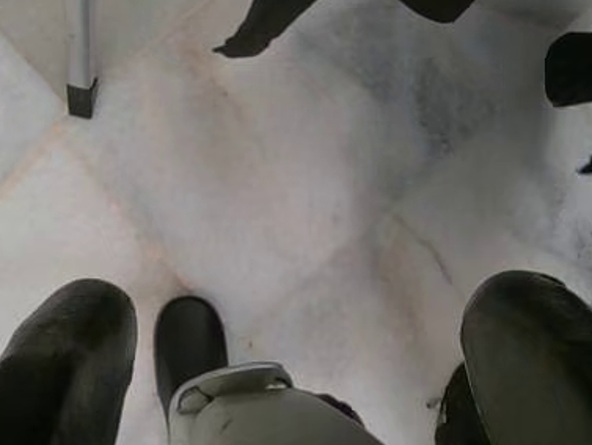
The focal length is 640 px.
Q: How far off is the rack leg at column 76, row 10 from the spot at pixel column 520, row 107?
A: Best guess: 44.8 cm.
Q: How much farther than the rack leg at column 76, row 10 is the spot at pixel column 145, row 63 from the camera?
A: Roughly 10.9 cm farther from the camera.
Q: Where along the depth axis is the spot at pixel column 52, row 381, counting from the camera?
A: Estimated at 6.7 cm.
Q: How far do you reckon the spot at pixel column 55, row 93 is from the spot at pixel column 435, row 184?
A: Somewhere around 38.6 cm.
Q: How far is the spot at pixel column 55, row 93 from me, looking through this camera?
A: The spot at pixel column 55, row 93 sits about 60.7 cm away.
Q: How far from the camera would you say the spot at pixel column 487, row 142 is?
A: It's 68.7 cm away.
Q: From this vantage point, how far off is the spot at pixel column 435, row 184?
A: Roughly 67.4 cm from the viewpoint.
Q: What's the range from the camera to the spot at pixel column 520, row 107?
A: Its depth is about 69.5 cm.
